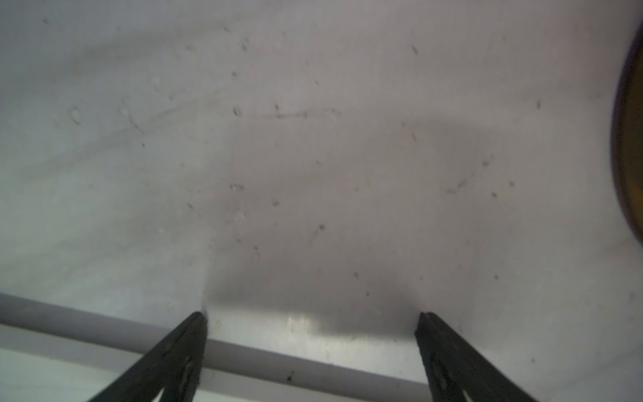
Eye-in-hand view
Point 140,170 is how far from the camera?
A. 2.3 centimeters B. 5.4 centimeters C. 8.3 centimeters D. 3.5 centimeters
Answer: C
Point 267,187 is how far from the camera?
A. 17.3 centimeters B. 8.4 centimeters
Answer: B
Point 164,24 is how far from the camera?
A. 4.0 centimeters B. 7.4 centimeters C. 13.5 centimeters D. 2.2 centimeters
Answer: B
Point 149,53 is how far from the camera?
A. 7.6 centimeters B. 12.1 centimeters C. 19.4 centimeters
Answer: A
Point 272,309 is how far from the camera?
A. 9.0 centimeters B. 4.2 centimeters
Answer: A
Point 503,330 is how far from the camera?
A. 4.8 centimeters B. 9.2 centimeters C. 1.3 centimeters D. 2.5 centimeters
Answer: B
